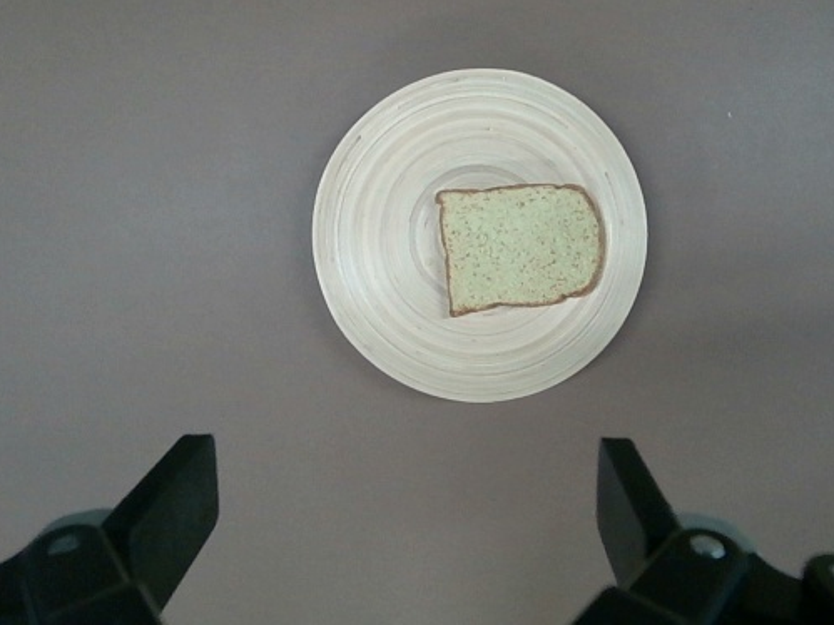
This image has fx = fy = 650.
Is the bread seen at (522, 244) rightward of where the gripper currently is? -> yes
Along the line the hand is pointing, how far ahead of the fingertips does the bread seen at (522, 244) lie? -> about 42.3 cm
